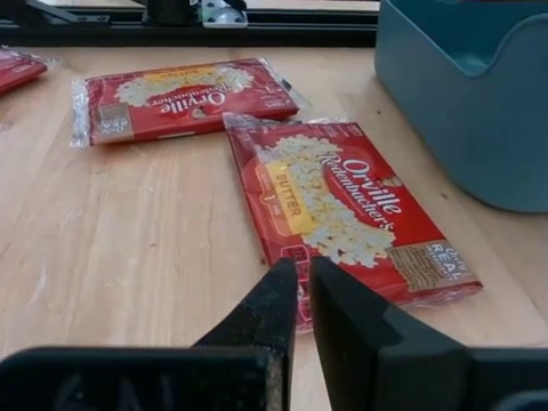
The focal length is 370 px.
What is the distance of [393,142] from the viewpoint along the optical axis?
0.295m

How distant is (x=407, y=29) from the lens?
0.929 ft

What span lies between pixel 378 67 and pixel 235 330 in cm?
34.0

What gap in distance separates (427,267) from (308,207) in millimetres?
69

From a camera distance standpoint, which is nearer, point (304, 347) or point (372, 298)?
point (372, 298)

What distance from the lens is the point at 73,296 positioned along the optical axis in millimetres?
177

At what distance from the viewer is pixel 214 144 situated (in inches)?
10.88

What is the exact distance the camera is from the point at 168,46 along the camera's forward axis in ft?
1.305

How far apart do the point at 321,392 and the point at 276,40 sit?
1.210 feet

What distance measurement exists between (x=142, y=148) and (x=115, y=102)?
0.164ft

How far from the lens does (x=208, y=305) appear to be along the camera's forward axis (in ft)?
0.590

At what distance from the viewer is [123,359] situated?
0.034 m

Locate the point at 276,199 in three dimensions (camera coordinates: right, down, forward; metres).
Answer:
(0.001, -0.004, 0.215)

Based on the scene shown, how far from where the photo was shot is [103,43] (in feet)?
1.258

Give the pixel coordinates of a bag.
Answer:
(337, 206)

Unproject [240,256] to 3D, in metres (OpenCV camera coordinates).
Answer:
(-0.019, 0.028, 0.203)

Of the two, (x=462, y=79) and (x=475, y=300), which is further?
(x=462, y=79)
